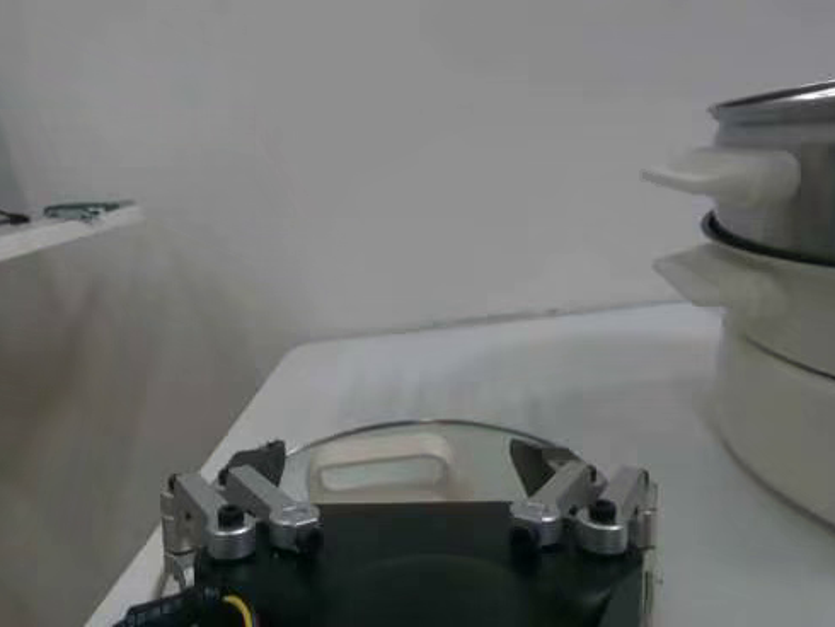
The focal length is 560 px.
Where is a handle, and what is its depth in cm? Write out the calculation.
Position in the image: (748, 179)
Endpoints: (643, 178), (800, 178)
Size in the image = 800 - 643 = 157 px
Real size ≈ 8.0 cm
Depth = focal length × real size / size in the image = 560 × 8.0 / 157 = 28.5 cm
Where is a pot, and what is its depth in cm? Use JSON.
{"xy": [801, 171], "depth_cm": 25.3}
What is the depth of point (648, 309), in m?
0.628
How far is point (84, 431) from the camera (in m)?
0.827
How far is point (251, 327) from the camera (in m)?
0.735
